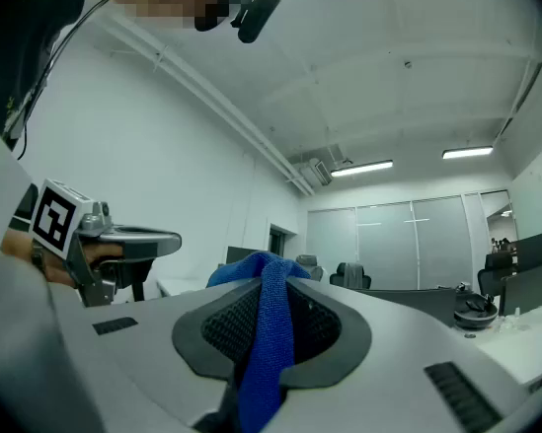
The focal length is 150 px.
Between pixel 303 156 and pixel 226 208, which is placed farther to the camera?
pixel 303 156

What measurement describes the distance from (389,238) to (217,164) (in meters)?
3.281

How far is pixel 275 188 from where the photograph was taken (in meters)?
3.028

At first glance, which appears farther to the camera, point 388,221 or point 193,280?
point 388,221

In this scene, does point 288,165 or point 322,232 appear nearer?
point 288,165

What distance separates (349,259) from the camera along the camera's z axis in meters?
2.806

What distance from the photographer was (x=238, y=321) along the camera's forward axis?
81 mm

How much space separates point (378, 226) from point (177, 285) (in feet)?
11.038

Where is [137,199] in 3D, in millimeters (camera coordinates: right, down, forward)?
(-1263, -139, 1137)

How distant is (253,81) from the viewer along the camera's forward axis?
1.659 metres

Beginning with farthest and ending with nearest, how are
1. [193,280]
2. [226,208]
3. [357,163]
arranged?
1. [357,163]
2. [226,208]
3. [193,280]

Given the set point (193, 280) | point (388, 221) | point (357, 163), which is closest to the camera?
point (193, 280)

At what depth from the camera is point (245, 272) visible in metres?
0.115

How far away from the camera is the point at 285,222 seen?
324.1 centimetres

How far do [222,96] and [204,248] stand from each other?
72.75 inches

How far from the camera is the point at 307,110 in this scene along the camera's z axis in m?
2.167

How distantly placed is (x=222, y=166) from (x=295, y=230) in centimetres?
232.2

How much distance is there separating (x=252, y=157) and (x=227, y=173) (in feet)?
2.210

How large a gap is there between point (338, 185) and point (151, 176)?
3544 mm

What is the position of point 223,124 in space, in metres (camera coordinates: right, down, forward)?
(-0.734, -1.397, 1.988)

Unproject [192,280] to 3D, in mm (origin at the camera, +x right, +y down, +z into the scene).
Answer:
(-875, 723, 1498)

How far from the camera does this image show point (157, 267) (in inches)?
49.14

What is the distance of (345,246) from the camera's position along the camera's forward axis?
9.656 feet
